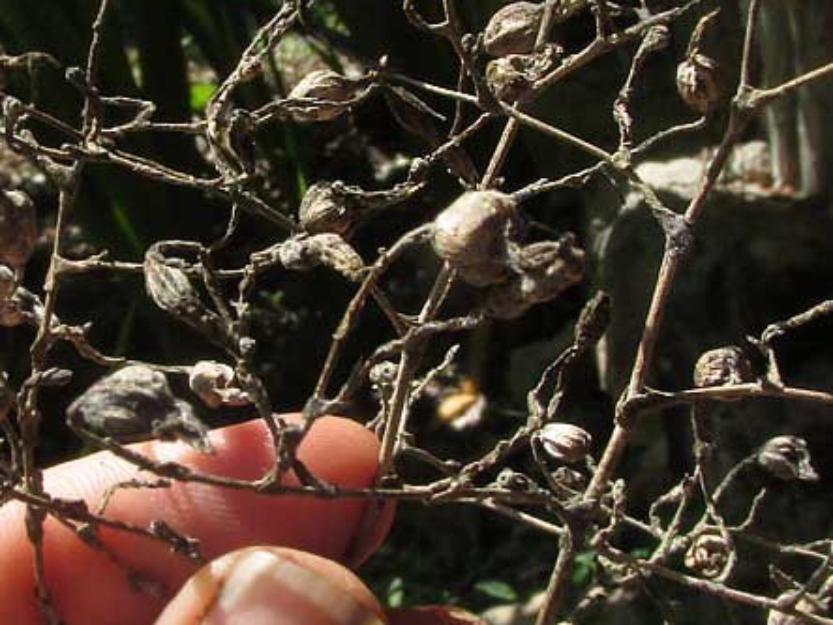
What's the camera depth reading for the surface at (503, 231)?
Options: 16 cm | 29 cm

16 cm

What depth would a depth sensor at the camera report for the dried seed pod located at (136, 410)?
Options: 9 cm | 5 cm | 16 cm | 3 cm

16 cm

Kindly provide the distance between the surface at (15, 233) and the dried seed pod located at (136, 410).
Options: 2 cm | 1 cm

2 cm

Tell me how far into the scene the surface at (599, 310) sits, measured from the camera.
Options: 18 cm | 39 cm | 9 cm | 82 cm

18 cm

From where this photo was taken, how far away is the surface at (98, 402)?
Options: 80 cm | 16 cm | 28 cm | 47 cm

16 cm

What's the distance from my viewpoint to the surface at (15, 233)?
Options: 38 cm | 18 cm | 8 cm

18 cm

